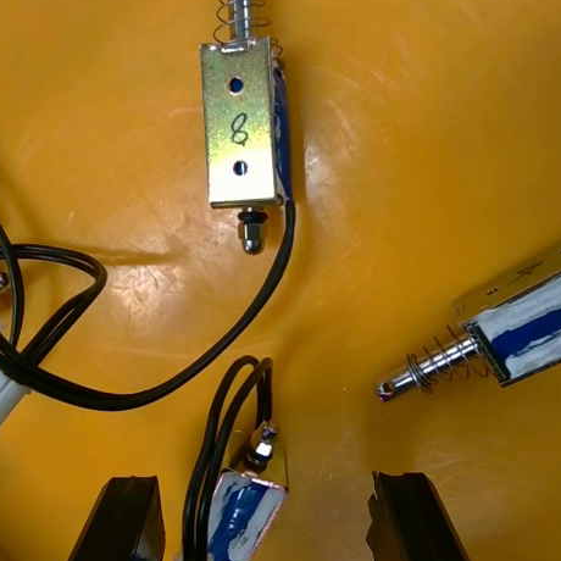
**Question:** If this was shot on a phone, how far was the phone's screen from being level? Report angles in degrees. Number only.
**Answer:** 17

